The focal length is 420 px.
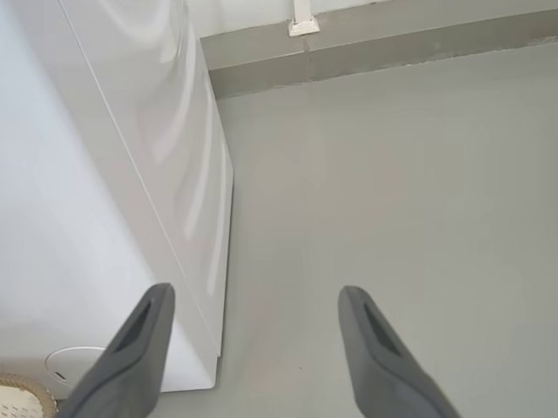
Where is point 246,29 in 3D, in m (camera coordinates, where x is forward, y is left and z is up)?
(1.048, 0.082, 0.440)

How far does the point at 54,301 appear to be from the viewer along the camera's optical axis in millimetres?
319

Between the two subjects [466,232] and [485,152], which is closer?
[466,232]

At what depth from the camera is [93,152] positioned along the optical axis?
0.800 ft

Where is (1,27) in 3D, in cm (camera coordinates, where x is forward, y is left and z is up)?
(18.8, 13.0, 8.5)

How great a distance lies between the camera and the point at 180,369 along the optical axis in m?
0.390

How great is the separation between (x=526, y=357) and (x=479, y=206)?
0.226m

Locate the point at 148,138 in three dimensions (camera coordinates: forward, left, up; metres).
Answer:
(0.328, 0.103, 0.055)

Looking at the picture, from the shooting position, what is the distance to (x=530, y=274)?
0.499m

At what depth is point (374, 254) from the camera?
55.9 cm

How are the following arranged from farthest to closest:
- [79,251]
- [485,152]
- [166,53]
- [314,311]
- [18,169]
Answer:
[485,152]
[314,311]
[166,53]
[79,251]
[18,169]

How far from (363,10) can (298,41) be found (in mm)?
218

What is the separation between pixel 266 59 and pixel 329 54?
13.3 centimetres

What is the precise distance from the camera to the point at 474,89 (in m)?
0.821

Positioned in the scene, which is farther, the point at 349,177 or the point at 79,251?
the point at 349,177

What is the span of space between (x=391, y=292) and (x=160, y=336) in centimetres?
45.3

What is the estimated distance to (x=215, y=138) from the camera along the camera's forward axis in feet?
1.960

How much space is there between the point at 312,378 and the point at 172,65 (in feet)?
1.165

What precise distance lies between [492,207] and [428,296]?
178 mm

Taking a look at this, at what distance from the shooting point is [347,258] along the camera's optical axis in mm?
559

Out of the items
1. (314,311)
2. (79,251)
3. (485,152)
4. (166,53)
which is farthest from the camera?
(485,152)

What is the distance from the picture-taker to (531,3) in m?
0.917

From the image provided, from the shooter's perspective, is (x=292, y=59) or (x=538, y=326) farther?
(x=292, y=59)
